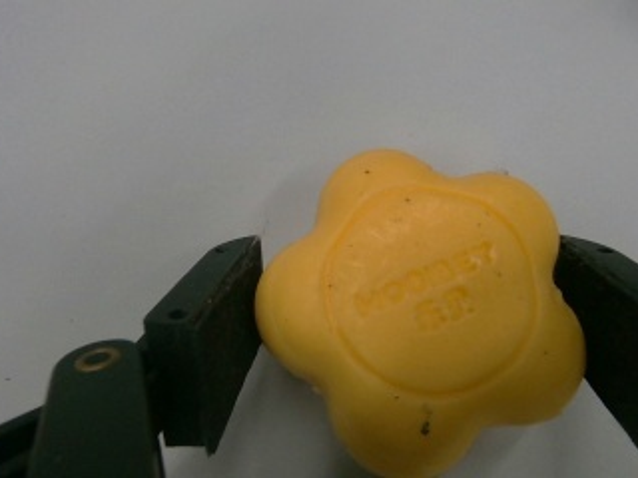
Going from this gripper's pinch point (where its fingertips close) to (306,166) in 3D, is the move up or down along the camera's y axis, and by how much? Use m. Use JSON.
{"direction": "up", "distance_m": 0.028}

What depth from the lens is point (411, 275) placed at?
3.07 inches

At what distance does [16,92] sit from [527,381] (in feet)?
0.521

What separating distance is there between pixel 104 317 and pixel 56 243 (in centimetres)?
2.5

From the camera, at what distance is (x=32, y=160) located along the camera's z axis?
13.1 centimetres

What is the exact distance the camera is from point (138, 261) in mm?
119

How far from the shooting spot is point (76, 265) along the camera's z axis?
120mm

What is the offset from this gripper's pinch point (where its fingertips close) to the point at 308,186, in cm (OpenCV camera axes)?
(-2.4, -2.2, 1.1)

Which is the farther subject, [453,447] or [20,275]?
[20,275]

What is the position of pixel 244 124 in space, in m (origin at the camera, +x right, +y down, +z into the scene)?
(-0.022, -0.034, 0.130)

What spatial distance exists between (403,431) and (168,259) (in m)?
0.076

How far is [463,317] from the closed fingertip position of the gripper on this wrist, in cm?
3.8

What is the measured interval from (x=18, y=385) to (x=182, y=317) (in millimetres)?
70

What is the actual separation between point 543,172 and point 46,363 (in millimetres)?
141

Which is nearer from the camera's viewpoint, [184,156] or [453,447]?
[453,447]

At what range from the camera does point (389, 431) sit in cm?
7.2

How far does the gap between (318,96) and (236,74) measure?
2.7cm

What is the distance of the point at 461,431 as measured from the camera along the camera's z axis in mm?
72

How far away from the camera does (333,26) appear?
14.0 cm

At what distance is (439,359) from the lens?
0.241 ft

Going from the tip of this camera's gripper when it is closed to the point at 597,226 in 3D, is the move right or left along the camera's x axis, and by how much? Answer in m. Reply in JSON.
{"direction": "right", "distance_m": 0.057}

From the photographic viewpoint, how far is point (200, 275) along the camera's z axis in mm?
79

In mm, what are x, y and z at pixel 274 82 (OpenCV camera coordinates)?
(-13, -48, 134)

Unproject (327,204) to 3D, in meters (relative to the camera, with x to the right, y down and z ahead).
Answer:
(0.002, -0.007, 0.090)
